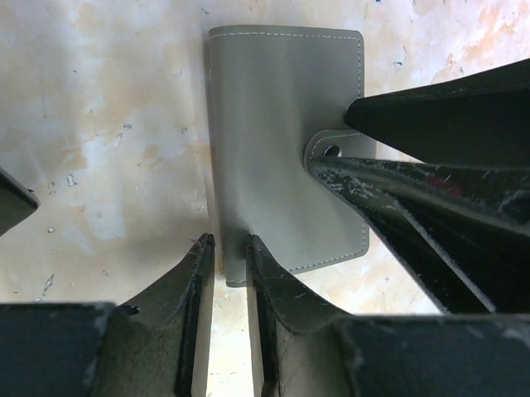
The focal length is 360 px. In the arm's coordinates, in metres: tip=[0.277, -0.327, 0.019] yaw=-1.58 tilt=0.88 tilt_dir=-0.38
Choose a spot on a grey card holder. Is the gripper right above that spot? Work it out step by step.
Grey card holder: at (287, 70)
Where the gripper would land: (225, 243)
Error right in the image: about 0.024 m
Error up in the image: about 0.072 m
Image right, in the arm's axes = (cos(yaw), sin(yaw)) = (cos(-1.58), sin(-1.58)) = (-0.009, -1.000)
Image up, in the arm's axes = (-sin(yaw), cos(yaw)) = (1.000, -0.009)
Move = error right * image right + error up * image up = 0.024 * (-0.009, -1.000) + 0.072 * (1.000, -0.009) = (0.072, -0.025) m
Target = tip + move = (0.277, -0.327) + (0.072, -0.025) = (0.349, -0.352) m
Length of the move = sqrt(0.072^2 + (-0.025)^2) = 0.076 m
Lined up (within 0.02 m)? 0.076 >= 0.02, so no
